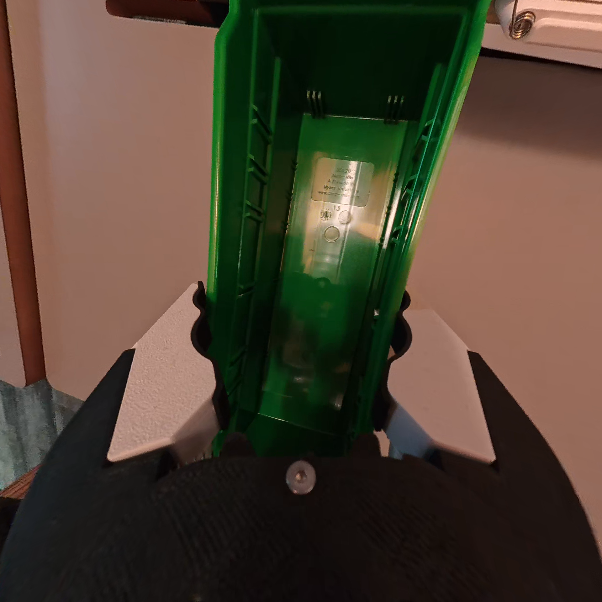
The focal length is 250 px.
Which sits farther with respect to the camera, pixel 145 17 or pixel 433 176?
pixel 145 17

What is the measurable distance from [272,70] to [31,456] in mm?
3099

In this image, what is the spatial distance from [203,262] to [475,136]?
336 mm

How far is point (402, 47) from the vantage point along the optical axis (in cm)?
13.1

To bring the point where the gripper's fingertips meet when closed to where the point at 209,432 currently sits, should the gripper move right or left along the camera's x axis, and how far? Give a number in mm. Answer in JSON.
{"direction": "left", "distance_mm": 26}

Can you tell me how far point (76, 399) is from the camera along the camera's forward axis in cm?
160.8

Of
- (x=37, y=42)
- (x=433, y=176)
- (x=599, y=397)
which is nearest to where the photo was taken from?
(x=433, y=176)

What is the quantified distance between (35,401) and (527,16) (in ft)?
8.773

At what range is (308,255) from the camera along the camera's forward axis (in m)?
0.204

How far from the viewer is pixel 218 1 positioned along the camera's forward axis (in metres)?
0.263

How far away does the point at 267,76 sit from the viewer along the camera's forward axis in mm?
144

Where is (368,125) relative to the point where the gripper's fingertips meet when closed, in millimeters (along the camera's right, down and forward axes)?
(48, -112, 29)

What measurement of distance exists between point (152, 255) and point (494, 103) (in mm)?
428

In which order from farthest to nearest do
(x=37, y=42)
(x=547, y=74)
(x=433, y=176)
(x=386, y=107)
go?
(x=37, y=42), (x=547, y=74), (x=386, y=107), (x=433, y=176)

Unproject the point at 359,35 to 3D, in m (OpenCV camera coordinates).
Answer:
(0.030, -0.137, 0.130)

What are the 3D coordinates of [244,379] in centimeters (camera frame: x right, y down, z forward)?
(-4.4, 6.0, 19.4)

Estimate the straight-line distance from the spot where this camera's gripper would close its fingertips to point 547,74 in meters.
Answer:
0.290

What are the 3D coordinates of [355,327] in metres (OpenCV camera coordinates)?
(0.044, 0.022, 0.204)

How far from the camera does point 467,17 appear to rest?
0.108 m

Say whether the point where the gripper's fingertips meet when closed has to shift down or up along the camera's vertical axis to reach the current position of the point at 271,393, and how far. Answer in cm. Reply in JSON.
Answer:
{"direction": "down", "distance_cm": 10.0}

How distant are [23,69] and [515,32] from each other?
0.547 meters

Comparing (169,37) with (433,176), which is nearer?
(433,176)

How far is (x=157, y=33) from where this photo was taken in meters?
0.285

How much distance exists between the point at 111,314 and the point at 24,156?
0.843 feet

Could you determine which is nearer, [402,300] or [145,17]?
[402,300]

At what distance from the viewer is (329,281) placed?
20.3cm

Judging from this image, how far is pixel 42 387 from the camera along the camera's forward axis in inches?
65.86
